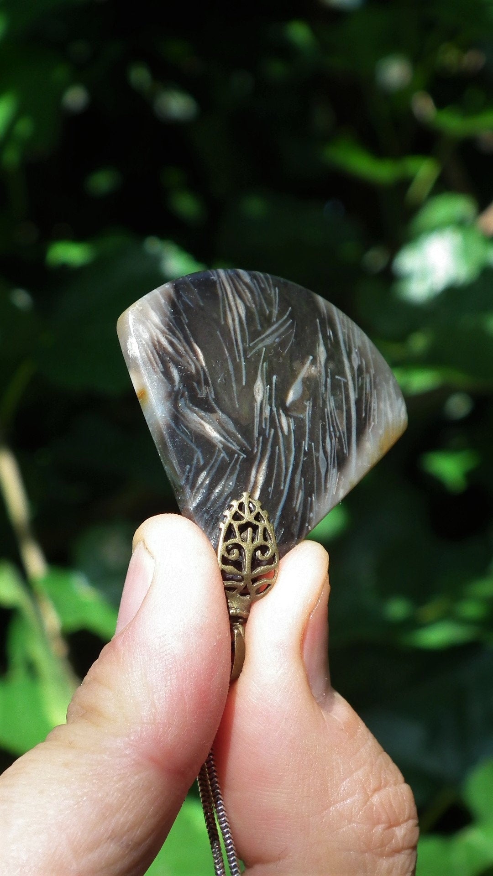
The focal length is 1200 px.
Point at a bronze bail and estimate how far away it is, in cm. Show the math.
Position in the image: (246, 567)
Endpoints: (233, 680), (249, 495)
Apparent span = sqrt((249 - 233)**2 + (680 - 495)**2) = 186 px
True span ~ 2.9 cm
Distance from the camera = focal length * true span / apparent span = 1200 * 2.9 / 186 = 18.7 cm
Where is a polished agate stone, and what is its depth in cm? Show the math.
Position in the image: (257, 397)
Endpoints: (136, 302), (359, 478)
Apparent span = sqrt((359 - 136)**2 + (478 - 302)**2) = 284 px
True span ~ 4.6 cm
Distance from the camera = focal length * true span / apparent span = 1200 * 4.6 / 284 = 19.4 cm
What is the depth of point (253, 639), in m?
0.183
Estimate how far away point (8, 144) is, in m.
0.255
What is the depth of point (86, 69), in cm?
28.2
